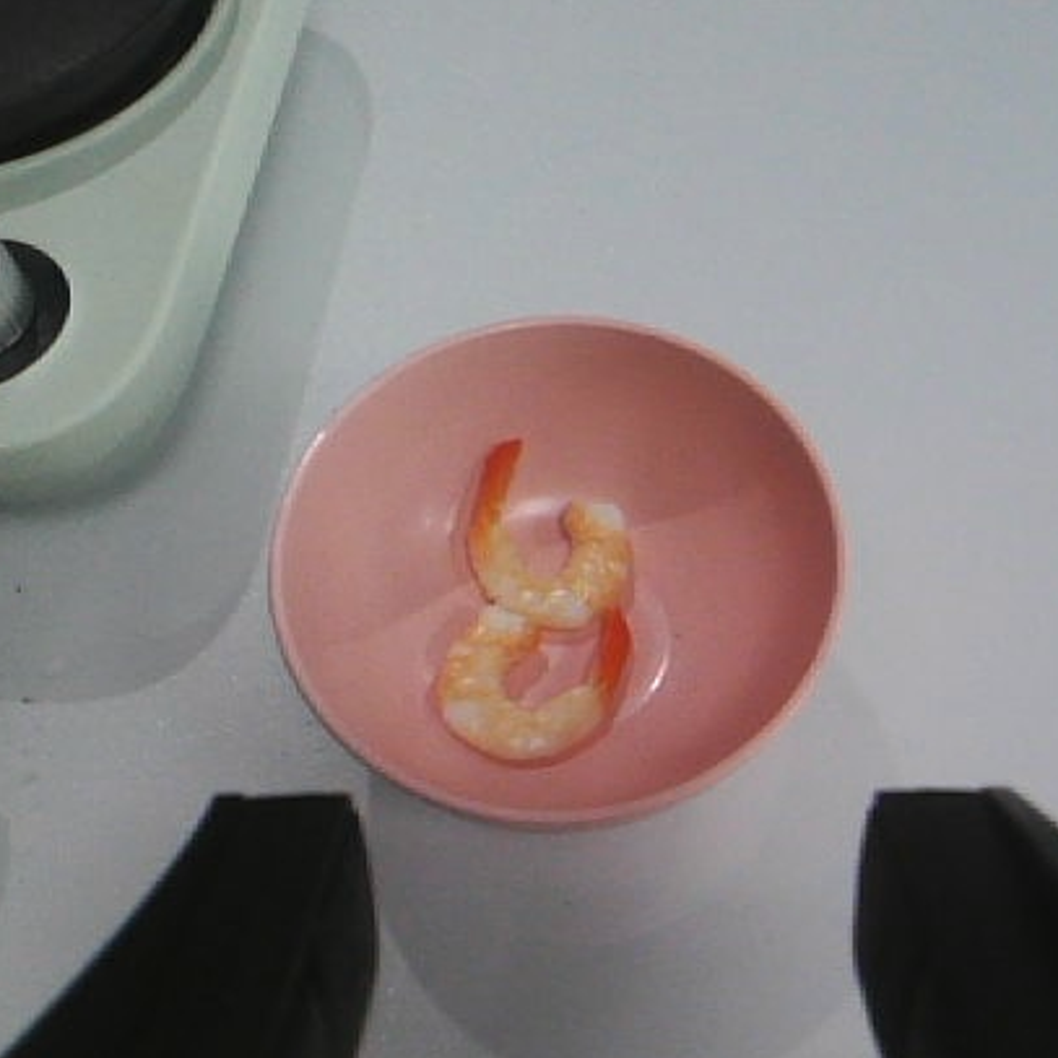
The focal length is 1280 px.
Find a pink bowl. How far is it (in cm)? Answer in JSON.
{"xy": [630, 417], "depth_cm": 34.8}
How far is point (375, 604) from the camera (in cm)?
33.4
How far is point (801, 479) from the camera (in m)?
0.316
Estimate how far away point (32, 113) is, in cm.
36.1
